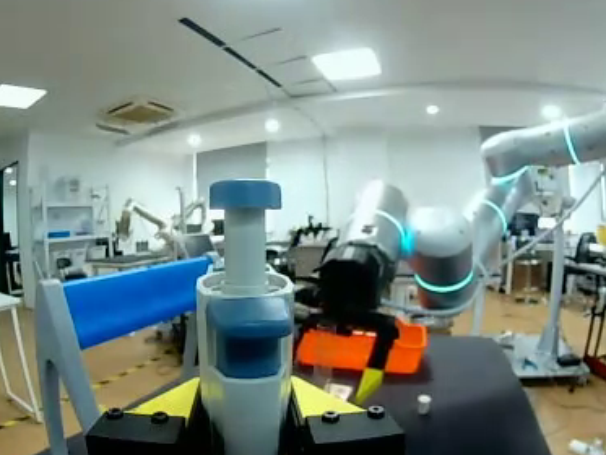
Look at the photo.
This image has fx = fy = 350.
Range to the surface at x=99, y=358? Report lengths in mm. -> 2313 mm
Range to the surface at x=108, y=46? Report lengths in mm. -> 2281 mm
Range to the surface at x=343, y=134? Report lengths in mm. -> 5667 mm
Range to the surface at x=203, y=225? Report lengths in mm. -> 3690 mm
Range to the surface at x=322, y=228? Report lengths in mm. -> 4904 mm
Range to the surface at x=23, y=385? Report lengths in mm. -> 1627 mm
